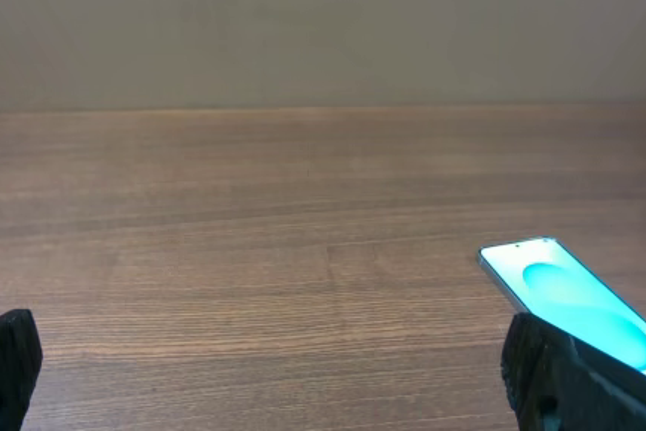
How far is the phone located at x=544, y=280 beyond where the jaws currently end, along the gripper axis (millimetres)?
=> about 201 mm
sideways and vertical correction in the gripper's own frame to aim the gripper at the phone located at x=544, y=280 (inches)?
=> 7.4 in to the right, 6.0 in down
